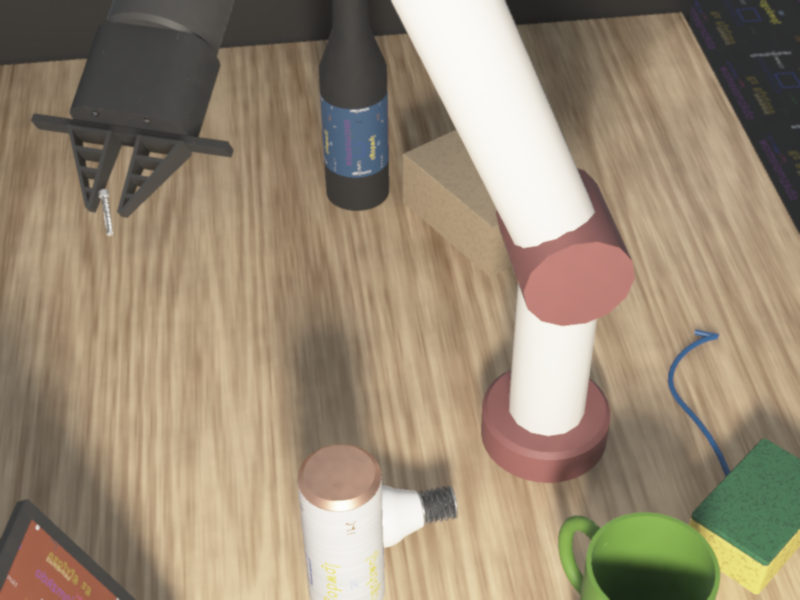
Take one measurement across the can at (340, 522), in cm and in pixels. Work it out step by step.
Real size: about 5.1 cm
Edges: (302, 524), (382, 521)
Apparent size = sqrt((382 - 302)^2 + (524 - 521)^2) = 80 px
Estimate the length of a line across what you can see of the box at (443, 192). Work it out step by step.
Real size: about 13.1 cm
Edges: (420, 146), (483, 271)
Apparent size = sqrt((483 - 420)^2 + (271 - 146)^2) = 140 px
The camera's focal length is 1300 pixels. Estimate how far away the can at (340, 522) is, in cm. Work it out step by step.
Distance from the camera = focal length * real size / apparent size = 1300 * 5.1 / 80 = 82.9 cm
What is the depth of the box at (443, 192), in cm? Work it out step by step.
Distance from the camera = focal length * real size / apparent size = 1300 * 13.1 / 140 = 121.6 cm
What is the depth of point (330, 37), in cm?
110.8
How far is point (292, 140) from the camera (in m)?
1.286
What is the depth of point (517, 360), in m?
0.936
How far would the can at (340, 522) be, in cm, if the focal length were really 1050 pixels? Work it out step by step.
Distance from the camera = focal length * real size / apparent size = 1050 * 5.1 / 80 = 66.9 cm
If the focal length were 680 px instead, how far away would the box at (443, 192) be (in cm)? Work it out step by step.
Distance from the camera = focal length * real size / apparent size = 680 * 13.1 / 140 = 63.6 cm
